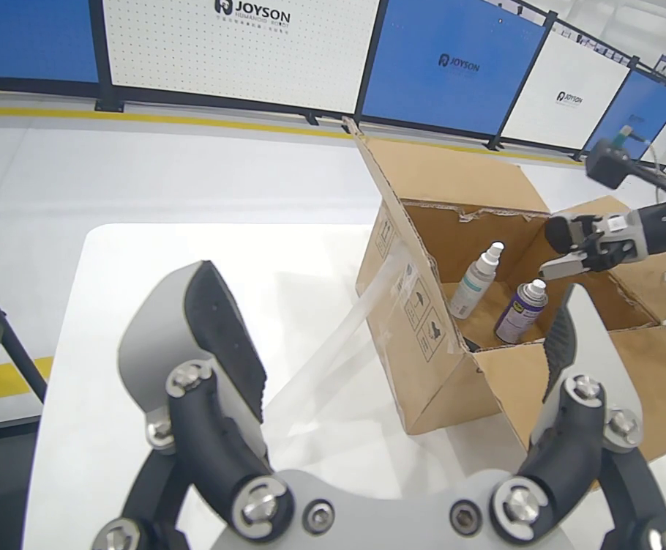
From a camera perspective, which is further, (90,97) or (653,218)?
(90,97)

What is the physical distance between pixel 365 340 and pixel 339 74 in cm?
234.2

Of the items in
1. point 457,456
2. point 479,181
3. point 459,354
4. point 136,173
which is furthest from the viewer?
point 136,173

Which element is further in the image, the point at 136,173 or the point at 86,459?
the point at 136,173

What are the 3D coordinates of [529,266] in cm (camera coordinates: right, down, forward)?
(33.1, -1.5, 54.9)

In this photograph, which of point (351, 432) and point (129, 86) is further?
point (129, 86)

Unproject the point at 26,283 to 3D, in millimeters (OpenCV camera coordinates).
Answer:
(-965, 25, 1223)

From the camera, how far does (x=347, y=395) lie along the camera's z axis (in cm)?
41.2

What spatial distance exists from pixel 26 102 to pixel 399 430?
8.594ft

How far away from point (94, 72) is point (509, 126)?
306.1cm

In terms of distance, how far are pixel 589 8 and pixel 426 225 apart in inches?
255.57

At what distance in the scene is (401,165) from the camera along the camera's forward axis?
1.556ft

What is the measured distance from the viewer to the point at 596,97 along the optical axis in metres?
2.993

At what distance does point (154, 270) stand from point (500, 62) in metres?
3.052

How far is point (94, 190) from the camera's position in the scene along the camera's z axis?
1610 mm

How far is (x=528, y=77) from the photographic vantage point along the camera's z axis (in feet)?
8.790

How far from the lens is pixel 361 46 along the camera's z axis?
7.352ft

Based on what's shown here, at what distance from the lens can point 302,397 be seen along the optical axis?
0.404m

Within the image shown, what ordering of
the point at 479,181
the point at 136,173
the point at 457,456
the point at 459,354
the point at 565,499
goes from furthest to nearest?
1. the point at 136,173
2. the point at 479,181
3. the point at 457,456
4. the point at 459,354
5. the point at 565,499

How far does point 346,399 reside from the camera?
1.342ft

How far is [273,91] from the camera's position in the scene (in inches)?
91.01

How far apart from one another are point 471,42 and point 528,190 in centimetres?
251.9

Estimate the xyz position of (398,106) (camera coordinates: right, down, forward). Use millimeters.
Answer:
(491, -1286, 2595)
